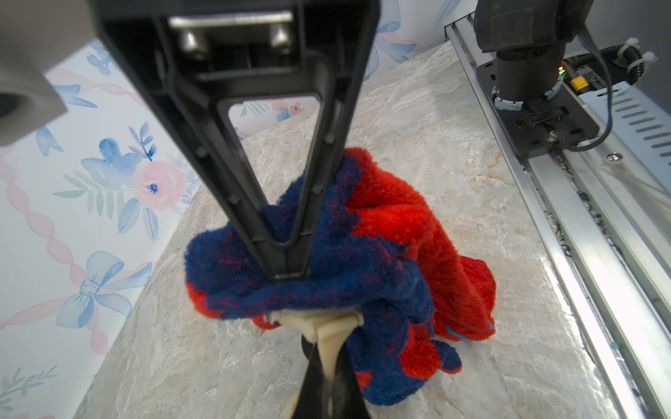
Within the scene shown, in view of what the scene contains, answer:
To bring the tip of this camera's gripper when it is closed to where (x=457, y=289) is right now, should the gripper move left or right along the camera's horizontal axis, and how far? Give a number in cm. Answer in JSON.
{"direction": "right", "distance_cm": 7.0}

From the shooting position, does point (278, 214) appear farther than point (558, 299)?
No

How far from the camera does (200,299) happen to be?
0.08 m

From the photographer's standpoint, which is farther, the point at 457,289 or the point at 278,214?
the point at 457,289

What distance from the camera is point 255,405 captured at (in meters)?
0.26

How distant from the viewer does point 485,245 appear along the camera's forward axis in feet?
0.77

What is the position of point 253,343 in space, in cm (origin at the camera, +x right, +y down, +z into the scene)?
(-9.9, 15.6, 30.0)

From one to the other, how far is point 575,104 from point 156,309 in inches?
27.20

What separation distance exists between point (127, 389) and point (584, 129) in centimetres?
68.7

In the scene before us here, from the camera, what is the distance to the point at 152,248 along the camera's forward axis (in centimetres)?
57.6

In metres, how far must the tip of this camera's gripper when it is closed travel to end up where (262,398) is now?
0.23

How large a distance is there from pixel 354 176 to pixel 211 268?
0.05 m

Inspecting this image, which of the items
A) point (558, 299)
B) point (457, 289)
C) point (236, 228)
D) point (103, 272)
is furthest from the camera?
point (103, 272)

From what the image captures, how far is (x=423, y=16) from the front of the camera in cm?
48.6

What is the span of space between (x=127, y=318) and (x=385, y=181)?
66.9 centimetres

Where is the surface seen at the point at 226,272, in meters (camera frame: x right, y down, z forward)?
(-0.034, 0.018, 0.076)

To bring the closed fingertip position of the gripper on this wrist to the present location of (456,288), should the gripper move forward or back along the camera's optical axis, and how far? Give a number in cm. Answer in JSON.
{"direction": "forward", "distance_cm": 3.3}

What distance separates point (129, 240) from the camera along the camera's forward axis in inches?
21.35

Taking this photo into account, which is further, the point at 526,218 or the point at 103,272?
the point at 103,272

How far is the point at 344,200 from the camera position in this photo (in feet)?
0.24

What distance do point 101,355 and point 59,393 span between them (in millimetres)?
67

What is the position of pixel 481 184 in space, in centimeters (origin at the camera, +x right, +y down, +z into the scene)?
(17.4, -3.2, 27.1)

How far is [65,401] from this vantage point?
16.46 inches

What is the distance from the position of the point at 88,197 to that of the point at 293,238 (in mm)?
656

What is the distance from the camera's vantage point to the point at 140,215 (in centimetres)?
57.0

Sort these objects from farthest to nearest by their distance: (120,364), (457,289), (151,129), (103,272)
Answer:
(151,129)
(103,272)
(120,364)
(457,289)

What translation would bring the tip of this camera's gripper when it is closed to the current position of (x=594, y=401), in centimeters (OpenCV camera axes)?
(17.1, 6.3, 5.7)
